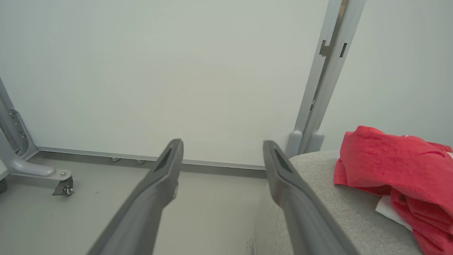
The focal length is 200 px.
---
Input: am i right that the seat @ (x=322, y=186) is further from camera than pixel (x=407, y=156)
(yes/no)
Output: yes
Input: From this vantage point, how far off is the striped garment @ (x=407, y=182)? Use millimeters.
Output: Close to 197 mm.
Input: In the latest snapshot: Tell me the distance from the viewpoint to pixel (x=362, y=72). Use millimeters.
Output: That's 572 mm.
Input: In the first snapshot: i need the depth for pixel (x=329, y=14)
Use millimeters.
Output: Depth: 515 mm.
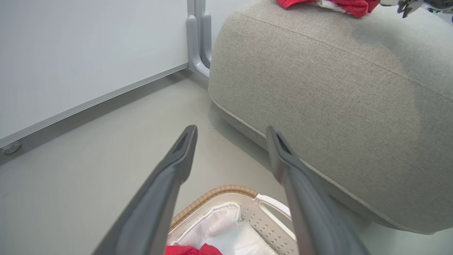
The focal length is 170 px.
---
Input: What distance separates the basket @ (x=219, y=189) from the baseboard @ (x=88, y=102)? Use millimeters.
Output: approx 472 mm
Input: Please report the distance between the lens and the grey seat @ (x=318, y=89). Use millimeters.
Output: Around 285 mm.
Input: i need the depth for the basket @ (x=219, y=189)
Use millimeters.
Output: I'd say 303 mm.
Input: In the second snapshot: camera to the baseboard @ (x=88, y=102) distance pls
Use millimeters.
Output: The baseboard @ (x=88, y=102) sits about 488 mm away.
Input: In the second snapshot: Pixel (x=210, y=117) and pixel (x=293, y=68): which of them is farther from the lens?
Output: Pixel (x=210, y=117) sits farther back.
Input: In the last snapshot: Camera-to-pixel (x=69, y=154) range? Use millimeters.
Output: 448 mm.
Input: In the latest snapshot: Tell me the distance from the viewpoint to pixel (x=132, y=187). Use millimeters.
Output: Close to 417 mm.
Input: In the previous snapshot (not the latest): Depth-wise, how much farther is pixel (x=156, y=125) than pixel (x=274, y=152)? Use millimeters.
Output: Pixel (x=156, y=125) is 582 mm farther back.
